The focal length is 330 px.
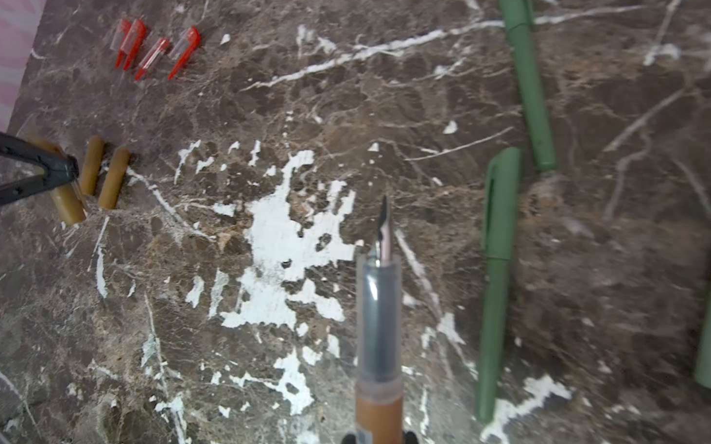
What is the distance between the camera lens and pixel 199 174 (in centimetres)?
29.8

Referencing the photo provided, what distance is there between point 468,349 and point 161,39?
384mm

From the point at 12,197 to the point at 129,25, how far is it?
0.783 feet

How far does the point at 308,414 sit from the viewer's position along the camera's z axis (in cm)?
21.3

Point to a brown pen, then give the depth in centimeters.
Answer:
(378, 402), 7.4 centimeters

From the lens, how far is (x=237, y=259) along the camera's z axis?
263 millimetres

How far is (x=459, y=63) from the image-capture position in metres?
0.21

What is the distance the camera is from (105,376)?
306 mm

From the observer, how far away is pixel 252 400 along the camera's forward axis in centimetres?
23.4

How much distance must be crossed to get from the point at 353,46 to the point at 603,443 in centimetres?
27.3

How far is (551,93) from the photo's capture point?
7.25 inches

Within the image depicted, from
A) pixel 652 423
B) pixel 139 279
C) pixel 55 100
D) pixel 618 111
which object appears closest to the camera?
pixel 652 423

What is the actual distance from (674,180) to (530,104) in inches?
3.04

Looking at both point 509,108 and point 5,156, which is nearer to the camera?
point 509,108

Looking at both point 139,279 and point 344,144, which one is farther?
point 139,279

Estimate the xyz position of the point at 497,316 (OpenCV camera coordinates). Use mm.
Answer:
(76, 47, 166)

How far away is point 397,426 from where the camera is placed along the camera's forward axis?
76 mm

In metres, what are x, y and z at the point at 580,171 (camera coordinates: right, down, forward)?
(0.122, -0.025, 0.170)
